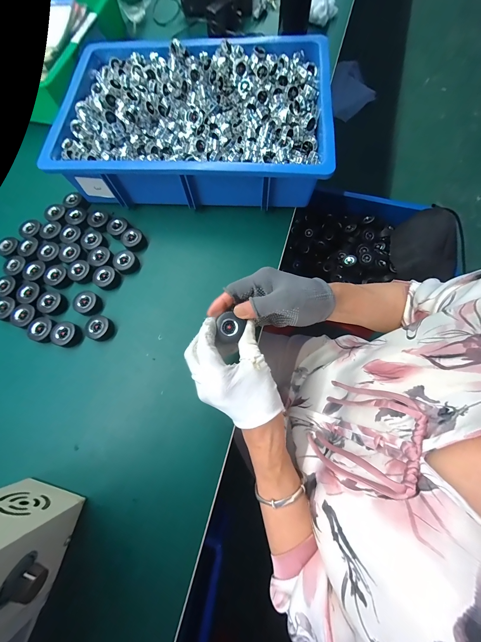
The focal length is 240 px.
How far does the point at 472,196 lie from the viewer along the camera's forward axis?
127.0 cm

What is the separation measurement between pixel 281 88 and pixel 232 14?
0.361 metres

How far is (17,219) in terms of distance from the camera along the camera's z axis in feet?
1.414

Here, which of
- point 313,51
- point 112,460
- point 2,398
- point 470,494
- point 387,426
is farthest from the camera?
point 313,51

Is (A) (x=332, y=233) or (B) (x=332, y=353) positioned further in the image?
(A) (x=332, y=233)

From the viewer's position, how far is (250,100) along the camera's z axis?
405 millimetres

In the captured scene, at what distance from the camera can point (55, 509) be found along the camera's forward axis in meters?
0.273

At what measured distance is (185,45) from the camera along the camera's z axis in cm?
43.1

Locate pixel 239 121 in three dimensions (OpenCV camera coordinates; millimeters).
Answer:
(-2, -333, 405)

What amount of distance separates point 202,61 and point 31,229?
1.374 ft

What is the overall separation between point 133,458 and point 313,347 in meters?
0.369

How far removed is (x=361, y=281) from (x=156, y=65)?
0.603m

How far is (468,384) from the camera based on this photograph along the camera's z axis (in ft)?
0.641

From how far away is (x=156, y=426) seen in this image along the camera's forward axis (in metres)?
0.339

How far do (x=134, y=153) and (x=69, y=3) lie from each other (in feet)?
1.225

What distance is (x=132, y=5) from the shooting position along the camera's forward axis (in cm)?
57.8

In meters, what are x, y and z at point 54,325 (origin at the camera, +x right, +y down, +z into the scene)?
(-0.288, 0.006, 0.374)

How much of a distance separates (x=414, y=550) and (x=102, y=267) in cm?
48.1

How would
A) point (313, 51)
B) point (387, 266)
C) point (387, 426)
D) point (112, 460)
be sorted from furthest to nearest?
point (387, 266)
point (313, 51)
point (112, 460)
point (387, 426)

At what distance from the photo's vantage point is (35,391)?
0.368 metres

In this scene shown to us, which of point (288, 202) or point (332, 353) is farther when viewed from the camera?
point (332, 353)

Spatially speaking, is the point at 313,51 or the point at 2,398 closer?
the point at 2,398

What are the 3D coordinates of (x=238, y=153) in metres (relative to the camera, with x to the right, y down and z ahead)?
(-0.003, -0.264, 0.383)
